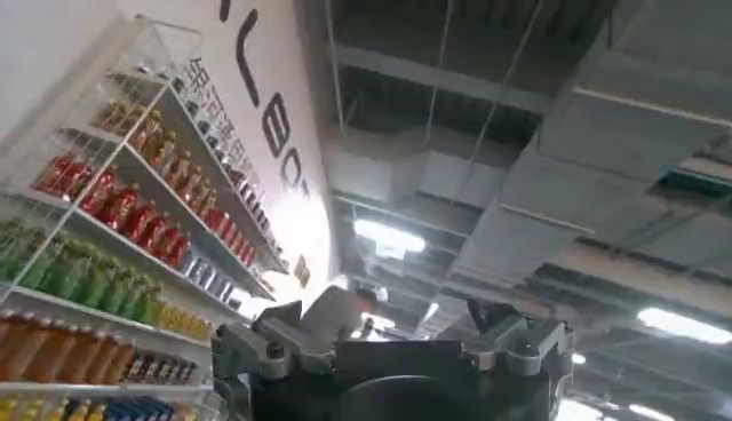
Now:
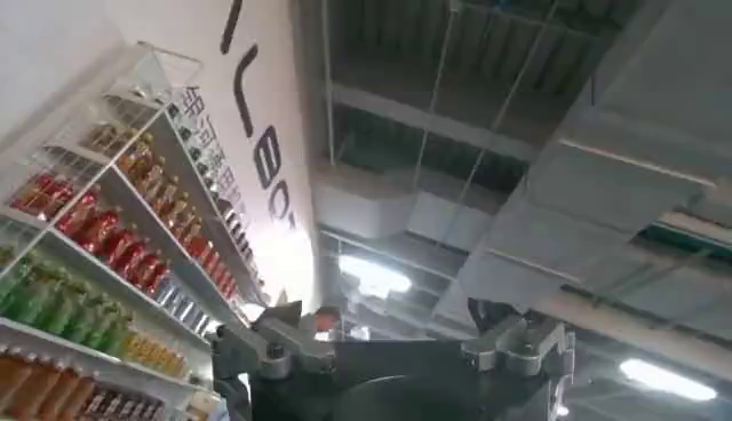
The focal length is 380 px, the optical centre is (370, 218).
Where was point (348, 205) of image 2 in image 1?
[360, 169]
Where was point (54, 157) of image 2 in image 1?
[69, 139]
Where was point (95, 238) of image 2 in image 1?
[117, 216]
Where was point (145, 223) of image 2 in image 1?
[163, 199]
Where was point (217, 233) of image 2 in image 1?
[233, 205]
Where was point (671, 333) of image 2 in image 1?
[690, 280]
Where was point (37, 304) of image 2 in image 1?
[73, 280]
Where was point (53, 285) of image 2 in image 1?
[84, 262]
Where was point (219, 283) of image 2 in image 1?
[238, 252]
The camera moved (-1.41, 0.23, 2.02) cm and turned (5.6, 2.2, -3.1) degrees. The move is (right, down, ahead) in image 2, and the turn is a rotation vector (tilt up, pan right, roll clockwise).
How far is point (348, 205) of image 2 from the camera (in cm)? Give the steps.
In image 1: (360, 169)
Lens distortion: small
Corrected for the turn = (360, 169) rotated by (-5.6, -2.2, 3.1) degrees = (347, 205)
Disparity in x = 347 - 348 = -1 px, too small to triangulate
Depth ~ 532.2 cm
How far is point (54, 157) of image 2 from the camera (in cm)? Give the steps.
In image 1: (69, 139)
Lens distortion: small
Corrected for the turn = (69, 139) rotated by (-5.6, -2.2, 3.1) degrees = (54, 159)
Disparity in y = 159 - 157 = 2 px, too small to triangulate
Depth ~ 152.3 cm
